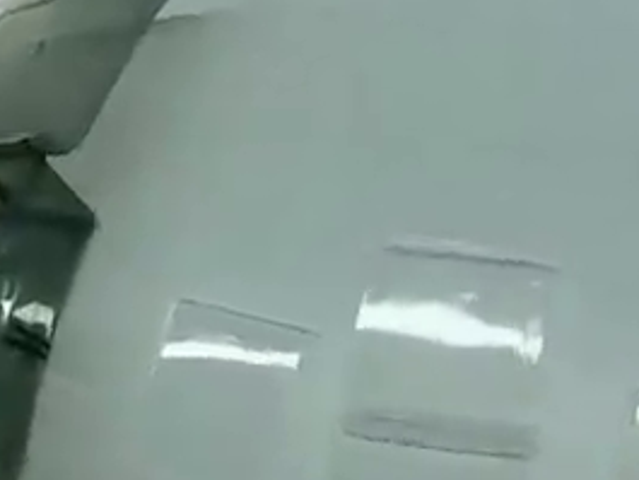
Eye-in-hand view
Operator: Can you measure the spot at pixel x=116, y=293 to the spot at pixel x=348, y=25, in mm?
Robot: 145
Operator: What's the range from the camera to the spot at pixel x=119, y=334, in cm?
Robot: 16.2
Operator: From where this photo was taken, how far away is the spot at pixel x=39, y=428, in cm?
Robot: 15.2
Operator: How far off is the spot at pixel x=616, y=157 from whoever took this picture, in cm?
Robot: 15.1
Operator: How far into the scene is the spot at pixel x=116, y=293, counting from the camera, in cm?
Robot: 16.9
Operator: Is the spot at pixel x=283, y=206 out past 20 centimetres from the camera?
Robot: no
